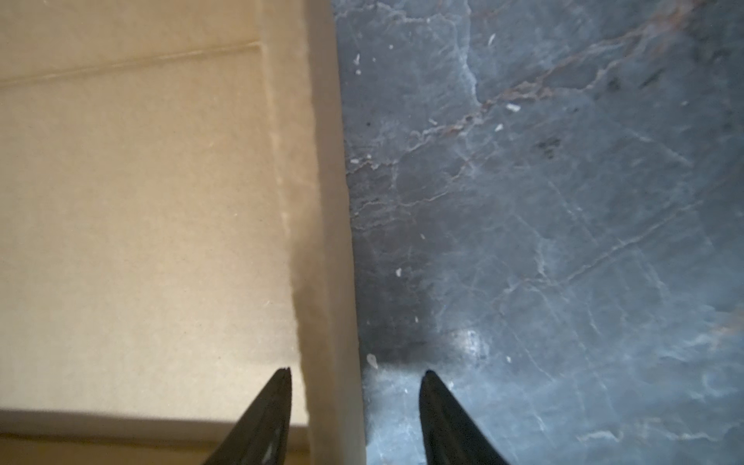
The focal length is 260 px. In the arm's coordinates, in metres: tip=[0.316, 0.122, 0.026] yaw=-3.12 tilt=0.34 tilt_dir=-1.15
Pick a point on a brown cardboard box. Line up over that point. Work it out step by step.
Brown cardboard box: pixel (176, 273)
Spot straight below the gripper: (357, 356)
Offset right in the image ≈ -0.076 m
Offset up in the image ≈ 0.032 m
Image right, in the arm's axes = (cos(yaw), sin(yaw)) = (cos(-3.12), sin(-3.12)) = (-1.000, -0.022)
Image up, in the arm's axes = (-sin(yaw), cos(yaw)) = (0.022, -1.000)
Move = offset right × image right + offset up × image up = -0.076 × (-1.000, -0.022) + 0.032 × (0.022, -1.000) = (0.077, -0.030) m
New position = tip + move = (0.316, 0.122) + (0.077, -0.030) = (0.393, 0.092) m
Distance to move = √(0.077² + (-0.030)²) = 0.083 m
Lined up to begin with (within 0.02 m)? 0.083 ≥ 0.02, so no
